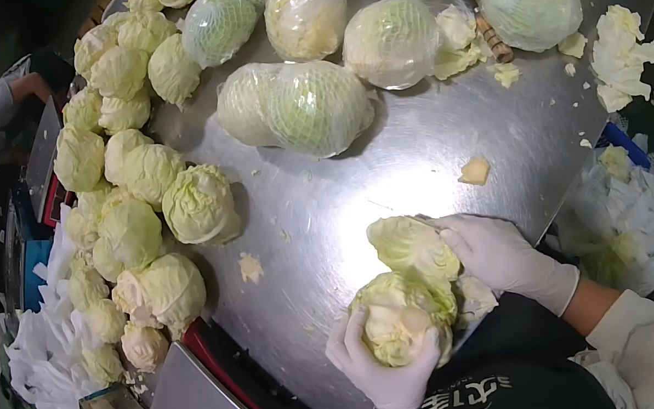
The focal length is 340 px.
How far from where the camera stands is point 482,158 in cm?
38.8

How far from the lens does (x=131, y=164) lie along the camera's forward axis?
47.3 cm

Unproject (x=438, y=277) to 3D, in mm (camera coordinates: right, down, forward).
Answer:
(130, 89, 381)

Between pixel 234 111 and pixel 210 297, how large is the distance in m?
0.31

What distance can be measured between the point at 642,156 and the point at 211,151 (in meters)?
1.14

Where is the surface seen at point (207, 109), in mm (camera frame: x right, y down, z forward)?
(-218, -163, 559)

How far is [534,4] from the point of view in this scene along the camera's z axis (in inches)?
11.06

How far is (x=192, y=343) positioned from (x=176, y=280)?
0.315 ft

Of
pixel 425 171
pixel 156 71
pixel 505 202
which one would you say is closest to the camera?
pixel 505 202

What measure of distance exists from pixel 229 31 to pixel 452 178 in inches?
15.53

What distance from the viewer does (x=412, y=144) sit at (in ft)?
1.42

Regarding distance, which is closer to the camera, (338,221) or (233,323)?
(338,221)

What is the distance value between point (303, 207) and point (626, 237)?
849mm

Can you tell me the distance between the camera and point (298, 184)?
19.22 inches

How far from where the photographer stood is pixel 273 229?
0.50m

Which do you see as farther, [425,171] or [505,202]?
[425,171]

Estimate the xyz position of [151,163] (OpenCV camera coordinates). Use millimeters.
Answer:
(-281, -61, 478)

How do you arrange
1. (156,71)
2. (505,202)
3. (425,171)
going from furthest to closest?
(156,71) > (425,171) > (505,202)

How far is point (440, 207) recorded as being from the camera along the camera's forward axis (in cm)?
41.7

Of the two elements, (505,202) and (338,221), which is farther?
(338,221)

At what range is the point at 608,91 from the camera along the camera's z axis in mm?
324

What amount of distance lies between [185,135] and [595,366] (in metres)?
0.67

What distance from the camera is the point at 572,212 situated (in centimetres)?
77.1
